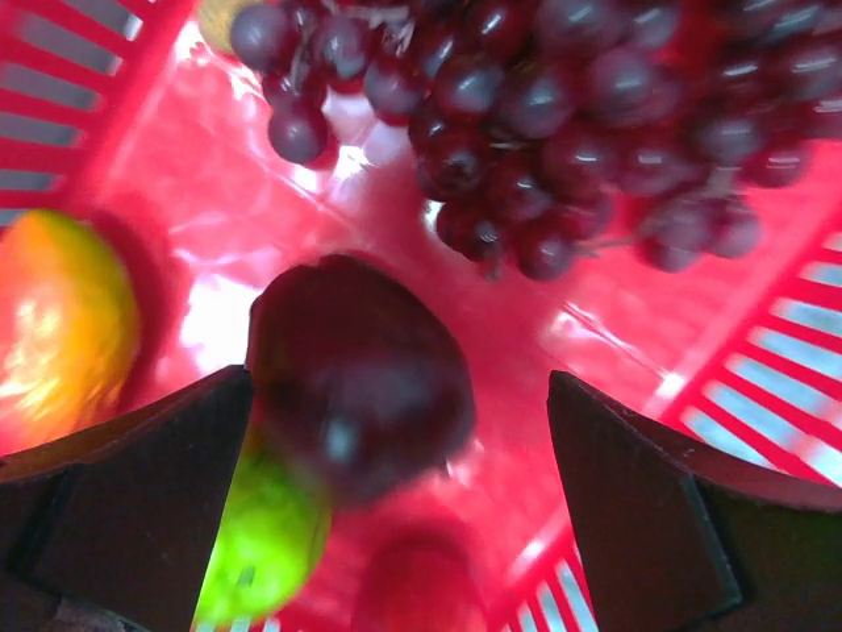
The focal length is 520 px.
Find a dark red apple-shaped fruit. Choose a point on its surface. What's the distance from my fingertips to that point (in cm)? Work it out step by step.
Where the fingertips would meet: pixel (398, 380), depth ≈ 14.9 cm
Dark red apple-shaped fruit: pixel (363, 395), depth ≈ 14.5 cm
Forward = object depth - fingertip depth = 14.5 - 14.9 = -0.4 cm
Right of the fingertips ≈ -1.0 cm
Down from the fingertips ≈ 0.4 cm
Total distance = √(forward² + right² + down²) = √((-0.4)² + (-1.0)² + 0.4²) = 1.1 cm
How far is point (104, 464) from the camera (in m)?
0.081
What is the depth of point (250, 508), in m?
0.170
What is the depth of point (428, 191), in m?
0.186
